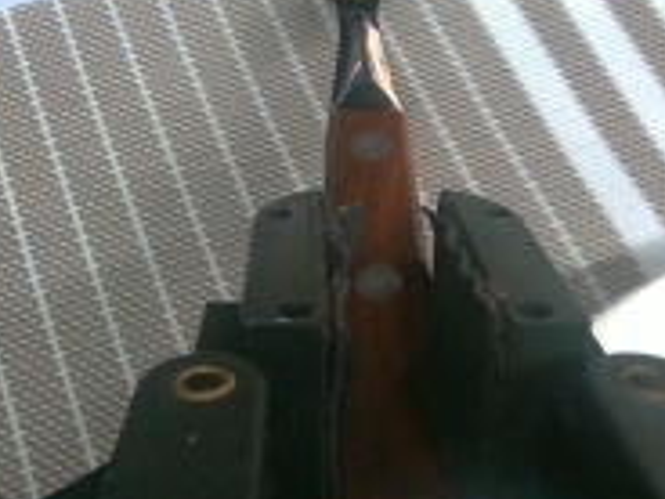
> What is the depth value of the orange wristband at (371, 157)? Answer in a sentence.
This photo doesn't show any orange wristband.
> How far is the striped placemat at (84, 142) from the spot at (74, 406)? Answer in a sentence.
Between the striped placemat at (84, 142) and the spot at (74, 406), the distance is 63 millimetres.
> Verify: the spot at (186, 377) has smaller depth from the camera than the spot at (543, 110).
Yes
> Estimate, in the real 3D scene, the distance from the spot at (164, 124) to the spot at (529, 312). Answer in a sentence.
The 3D distance between the spot at (164, 124) and the spot at (529, 312) comes to 130 millimetres.
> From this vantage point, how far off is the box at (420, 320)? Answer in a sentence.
I can't see the box here.
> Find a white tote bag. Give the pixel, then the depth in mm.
I don't see a white tote bag.
